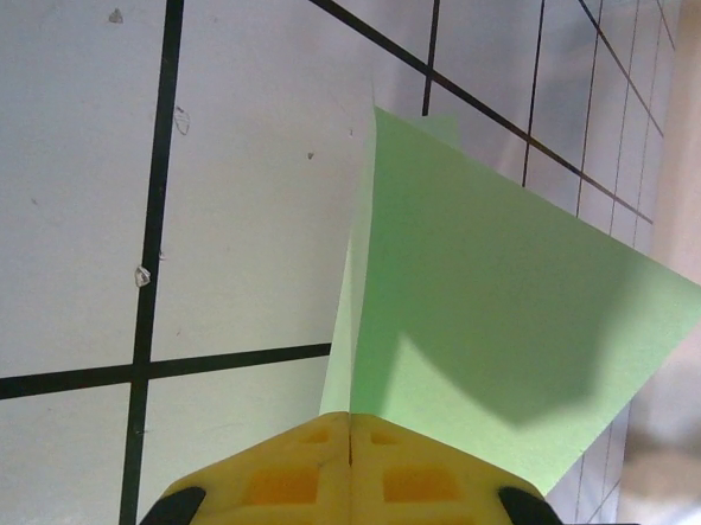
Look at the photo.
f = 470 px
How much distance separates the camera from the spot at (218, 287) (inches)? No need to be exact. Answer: Around 4 inches.
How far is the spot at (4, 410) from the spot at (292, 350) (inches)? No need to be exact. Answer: Around 3 inches.
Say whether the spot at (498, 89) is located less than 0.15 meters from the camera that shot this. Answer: No.
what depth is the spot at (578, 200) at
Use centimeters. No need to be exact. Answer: Around 33 centimeters.
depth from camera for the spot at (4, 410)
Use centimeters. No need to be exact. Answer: Around 8 centimeters.
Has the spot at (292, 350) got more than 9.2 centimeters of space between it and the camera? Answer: Yes.
